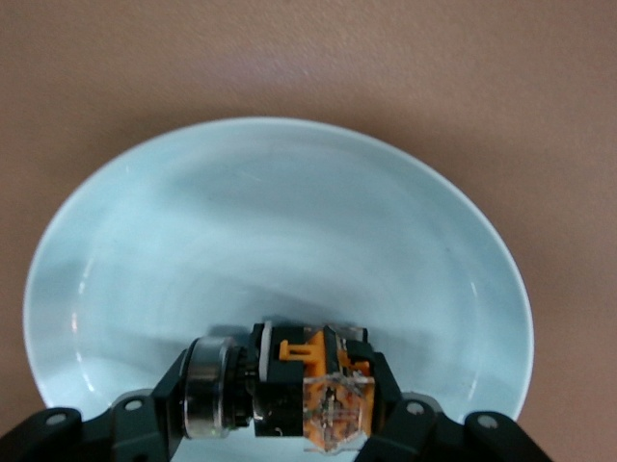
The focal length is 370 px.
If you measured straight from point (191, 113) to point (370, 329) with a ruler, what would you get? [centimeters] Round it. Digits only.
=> 10
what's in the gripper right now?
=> a push-button switch with an orange and clear body
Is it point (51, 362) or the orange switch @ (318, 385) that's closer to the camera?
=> orange switch @ (318, 385)
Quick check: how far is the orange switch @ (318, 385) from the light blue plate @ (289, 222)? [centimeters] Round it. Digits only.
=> 6
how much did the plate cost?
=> Can't tell the plate's price from the photo.
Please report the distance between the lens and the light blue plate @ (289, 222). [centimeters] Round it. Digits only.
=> 13
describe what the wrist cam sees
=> Two black gripper fingers hold a switch with a metal collar and an orange and clear body over a pale blue plate on a brown surface.
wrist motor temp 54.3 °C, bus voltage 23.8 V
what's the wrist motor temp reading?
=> The wrist motor is at 54.3 °C.
